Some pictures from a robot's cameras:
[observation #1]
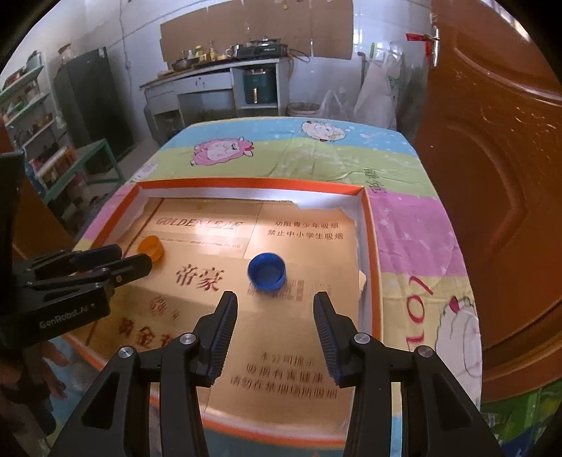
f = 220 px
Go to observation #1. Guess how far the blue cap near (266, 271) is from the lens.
17.6 centimetres

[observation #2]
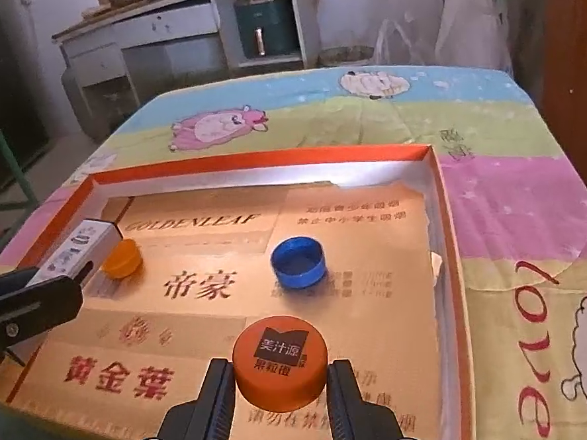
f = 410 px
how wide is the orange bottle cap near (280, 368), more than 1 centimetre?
yes

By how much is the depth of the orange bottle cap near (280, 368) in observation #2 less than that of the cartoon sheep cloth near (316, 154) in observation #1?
20.4 centimetres

